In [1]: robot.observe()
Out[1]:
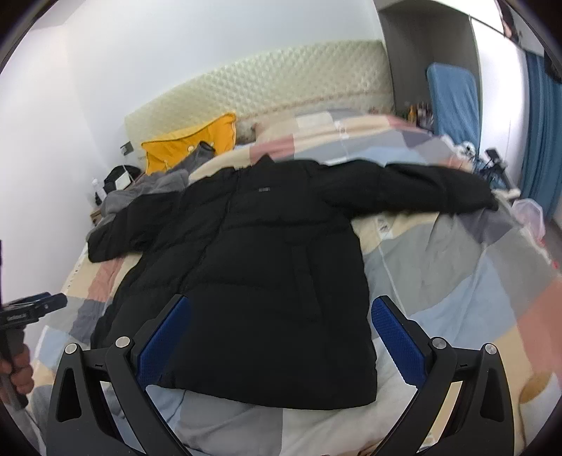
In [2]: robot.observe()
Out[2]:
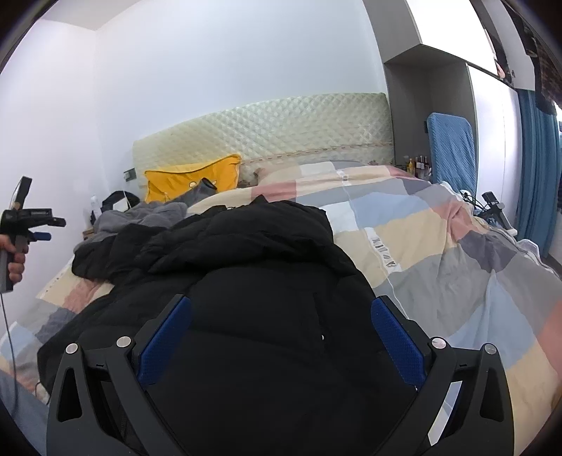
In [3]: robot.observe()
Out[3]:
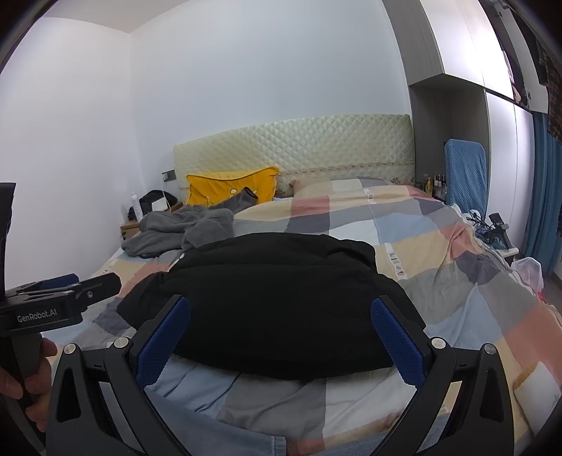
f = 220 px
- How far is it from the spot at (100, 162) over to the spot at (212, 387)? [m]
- 1.70 metres
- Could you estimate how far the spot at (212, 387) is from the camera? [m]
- 0.29 metres
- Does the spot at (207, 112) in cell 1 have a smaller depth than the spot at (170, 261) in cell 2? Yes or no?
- No
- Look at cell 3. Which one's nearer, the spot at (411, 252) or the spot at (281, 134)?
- The spot at (411, 252)
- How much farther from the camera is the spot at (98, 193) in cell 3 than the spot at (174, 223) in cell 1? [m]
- 0.59 metres
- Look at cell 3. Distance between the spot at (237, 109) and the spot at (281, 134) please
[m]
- 0.40 metres
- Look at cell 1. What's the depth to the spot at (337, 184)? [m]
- 0.46 metres
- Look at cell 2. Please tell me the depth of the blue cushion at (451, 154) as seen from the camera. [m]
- 0.77 metres
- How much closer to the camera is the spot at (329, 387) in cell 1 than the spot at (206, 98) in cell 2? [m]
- 0.95 metres
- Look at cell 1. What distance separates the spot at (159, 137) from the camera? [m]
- 1.09 metres
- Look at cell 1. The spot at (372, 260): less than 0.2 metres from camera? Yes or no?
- No
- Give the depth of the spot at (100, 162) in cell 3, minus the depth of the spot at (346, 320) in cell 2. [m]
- 0.89 metres
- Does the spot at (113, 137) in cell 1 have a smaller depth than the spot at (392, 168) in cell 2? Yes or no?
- No
